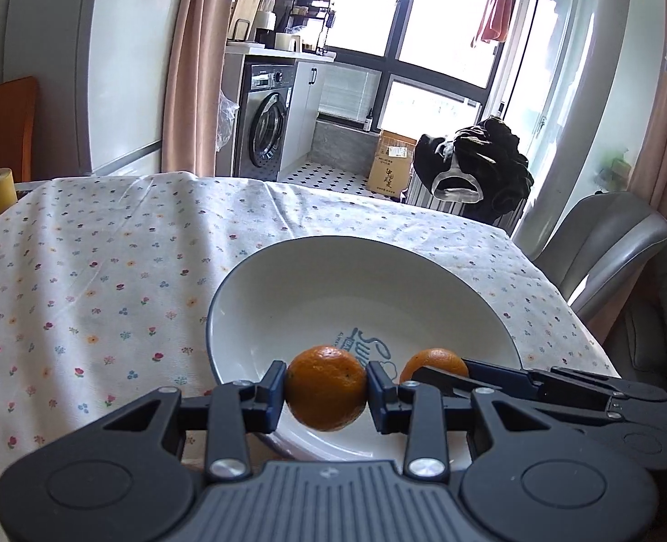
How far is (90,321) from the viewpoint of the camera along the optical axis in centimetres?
19.7

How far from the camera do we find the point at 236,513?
4.4 centimetres

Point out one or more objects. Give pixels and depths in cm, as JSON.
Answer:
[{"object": "bowl", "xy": [285, 276], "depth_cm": 24.7}]

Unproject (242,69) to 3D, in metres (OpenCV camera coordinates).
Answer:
(-0.395, -0.891, 1.264)

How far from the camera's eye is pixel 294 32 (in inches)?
84.86

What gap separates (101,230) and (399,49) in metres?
2.652

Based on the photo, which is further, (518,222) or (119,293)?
(518,222)

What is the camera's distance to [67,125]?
2.067 feet

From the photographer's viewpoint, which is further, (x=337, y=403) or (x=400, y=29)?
(x=400, y=29)

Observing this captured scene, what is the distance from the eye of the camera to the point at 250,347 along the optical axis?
0.195 meters

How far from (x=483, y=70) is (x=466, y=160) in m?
1.687

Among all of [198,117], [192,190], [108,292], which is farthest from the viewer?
[198,117]

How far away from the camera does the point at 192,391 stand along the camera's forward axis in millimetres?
180

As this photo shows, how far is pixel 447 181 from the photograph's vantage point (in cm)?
111.8

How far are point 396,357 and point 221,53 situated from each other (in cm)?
118.8

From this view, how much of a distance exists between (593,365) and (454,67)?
259.7 cm

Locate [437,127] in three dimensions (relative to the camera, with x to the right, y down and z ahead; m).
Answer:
(0.840, -1.167, 2.478)

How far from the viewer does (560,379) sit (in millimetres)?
152
